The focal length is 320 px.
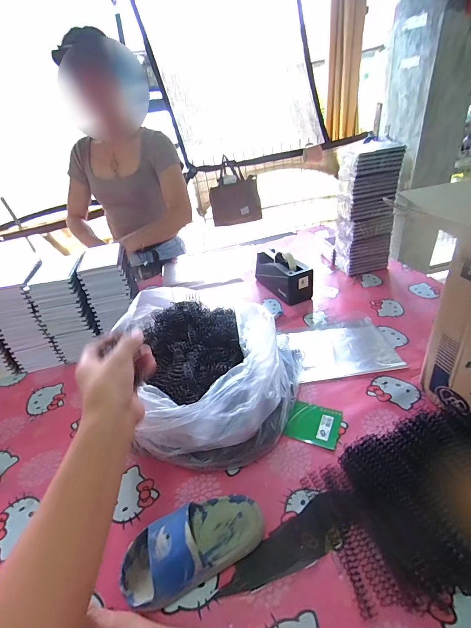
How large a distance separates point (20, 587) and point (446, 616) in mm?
404

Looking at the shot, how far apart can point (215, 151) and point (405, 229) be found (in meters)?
1.165

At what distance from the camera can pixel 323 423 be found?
0.550 metres

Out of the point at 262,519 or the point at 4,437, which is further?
the point at 4,437

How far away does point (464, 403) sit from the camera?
491 mm

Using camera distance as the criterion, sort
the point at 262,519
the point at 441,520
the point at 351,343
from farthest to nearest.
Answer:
the point at 351,343, the point at 262,519, the point at 441,520

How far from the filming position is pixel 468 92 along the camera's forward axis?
5.406 ft

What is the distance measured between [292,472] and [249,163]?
1.709 m

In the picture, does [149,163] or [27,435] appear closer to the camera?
[27,435]

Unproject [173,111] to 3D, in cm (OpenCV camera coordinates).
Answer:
(-31.6, -103.9, 165.6)

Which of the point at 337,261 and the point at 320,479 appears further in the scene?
the point at 337,261

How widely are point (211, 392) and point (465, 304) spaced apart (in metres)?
0.367

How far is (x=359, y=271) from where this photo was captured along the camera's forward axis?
38.02 inches

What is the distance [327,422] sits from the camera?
55.0 centimetres

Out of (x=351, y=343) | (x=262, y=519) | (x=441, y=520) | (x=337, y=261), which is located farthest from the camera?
(x=337, y=261)

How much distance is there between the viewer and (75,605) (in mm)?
220

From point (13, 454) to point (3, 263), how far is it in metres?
1.367

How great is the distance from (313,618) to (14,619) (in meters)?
0.304

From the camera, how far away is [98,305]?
2.332ft

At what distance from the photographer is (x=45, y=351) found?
0.734m

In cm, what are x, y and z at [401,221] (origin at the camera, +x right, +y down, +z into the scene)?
(94.9, -52.7, 184.2)

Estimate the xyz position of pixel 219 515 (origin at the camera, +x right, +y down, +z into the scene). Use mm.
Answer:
(-22, 271, 433)

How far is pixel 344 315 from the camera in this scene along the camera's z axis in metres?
0.813
